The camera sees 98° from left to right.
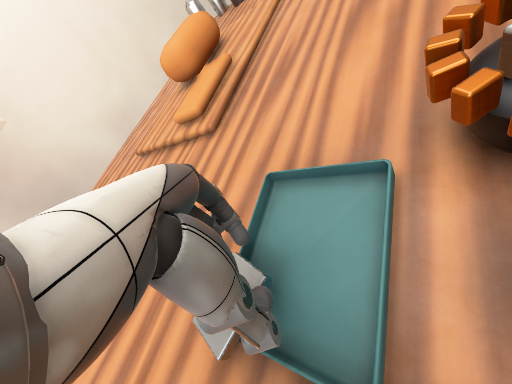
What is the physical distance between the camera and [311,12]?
1.708ft

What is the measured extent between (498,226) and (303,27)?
53.5 cm

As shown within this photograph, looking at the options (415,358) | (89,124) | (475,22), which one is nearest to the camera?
(415,358)

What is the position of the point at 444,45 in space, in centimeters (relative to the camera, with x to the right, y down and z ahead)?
(13.7, -10.6, 16.0)

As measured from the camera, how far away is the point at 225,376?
8.04 inches

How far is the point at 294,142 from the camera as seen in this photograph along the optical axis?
317 millimetres

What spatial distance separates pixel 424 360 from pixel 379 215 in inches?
4.01

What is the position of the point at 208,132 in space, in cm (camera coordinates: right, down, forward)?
(-10.6, -13.3, 49.3)

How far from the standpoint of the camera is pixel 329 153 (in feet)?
0.881

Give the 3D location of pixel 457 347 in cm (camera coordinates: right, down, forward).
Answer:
(12.1, 9.3, 13.3)

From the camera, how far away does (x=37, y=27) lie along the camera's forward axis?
2.993 feet

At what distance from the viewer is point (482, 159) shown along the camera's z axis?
0.572ft

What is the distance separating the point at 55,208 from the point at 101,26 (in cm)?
148.5

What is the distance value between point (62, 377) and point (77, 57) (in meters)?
1.397

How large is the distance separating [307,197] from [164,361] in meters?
0.248

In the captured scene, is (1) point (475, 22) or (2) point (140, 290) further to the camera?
(1) point (475, 22)

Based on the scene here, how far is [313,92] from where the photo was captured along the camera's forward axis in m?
0.352

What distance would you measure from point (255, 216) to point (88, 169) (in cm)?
110.0

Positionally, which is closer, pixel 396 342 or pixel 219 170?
pixel 396 342

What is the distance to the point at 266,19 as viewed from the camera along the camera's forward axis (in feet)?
2.118

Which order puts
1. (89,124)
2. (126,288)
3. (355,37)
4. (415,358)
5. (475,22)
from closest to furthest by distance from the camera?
1. (126,288)
2. (415,358)
3. (475,22)
4. (355,37)
5. (89,124)

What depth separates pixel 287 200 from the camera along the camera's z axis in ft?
0.870

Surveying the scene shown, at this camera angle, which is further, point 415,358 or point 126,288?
point 415,358
